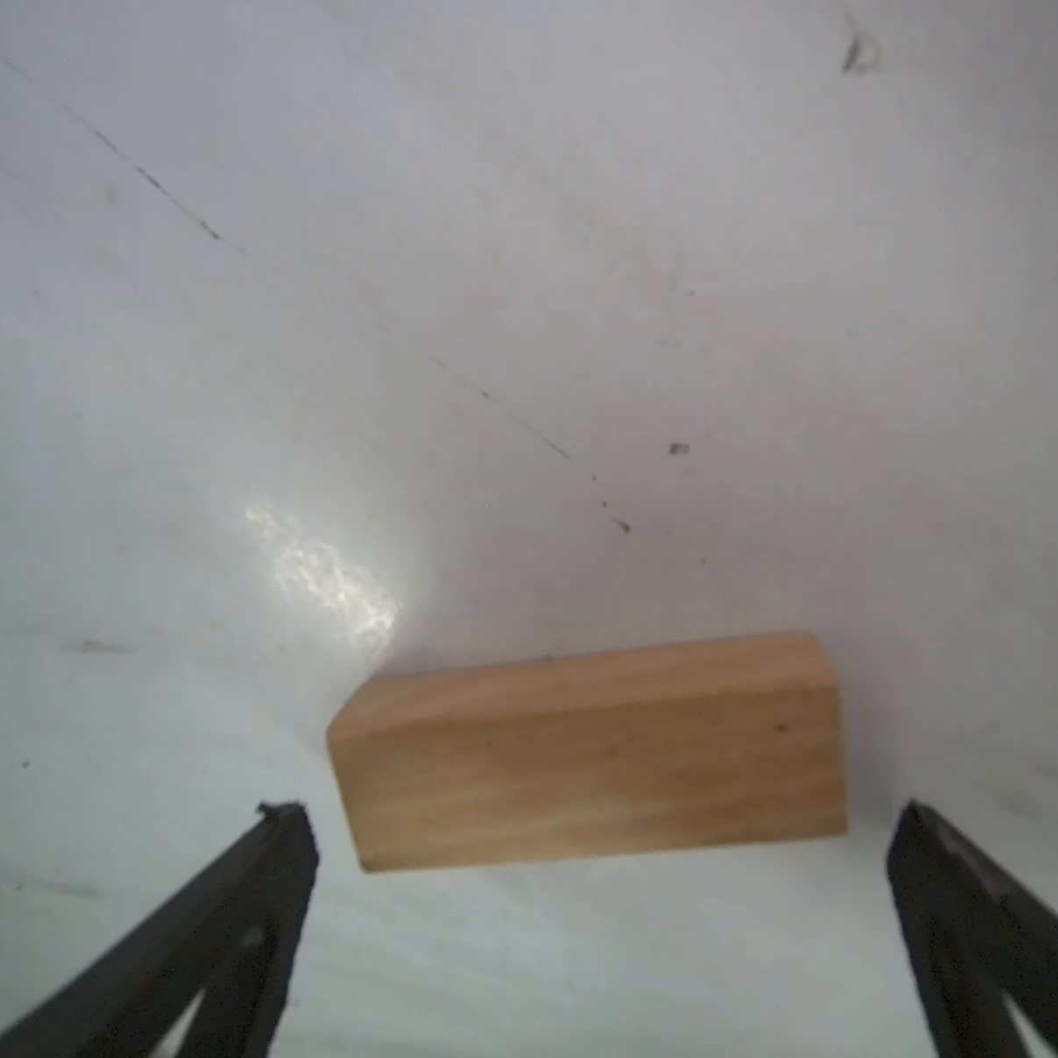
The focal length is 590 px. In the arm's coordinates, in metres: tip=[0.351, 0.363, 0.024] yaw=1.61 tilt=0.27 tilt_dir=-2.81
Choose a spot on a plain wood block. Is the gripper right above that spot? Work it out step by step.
Plain wood block: at (668, 747)
Going straight down, the gripper lands at: (593, 840)
Offset right in the image: about 0.011 m
Offset up in the image: about 0.020 m
Image right, in the arm's axes = (cos(yaw), sin(yaw)) = (cos(1.61), sin(1.61)) = (-0.039, 0.999)
Image up, in the arm's axes = (-sin(yaw), cos(yaw)) = (-0.999, -0.039)
Move = offset right * image right + offset up * image up = 0.011 * (-0.039, 0.999) + 0.020 * (-0.999, -0.039) = (-0.020, 0.010) m
Target = tip + move = (0.351, 0.363) + (-0.020, 0.010) = (0.331, 0.373) m
Length of the move = sqrt((-0.020)^2 + 0.010^2) = 0.022 m
Lined up (within 0.02 m)? 0.022 >= 0.02, so no
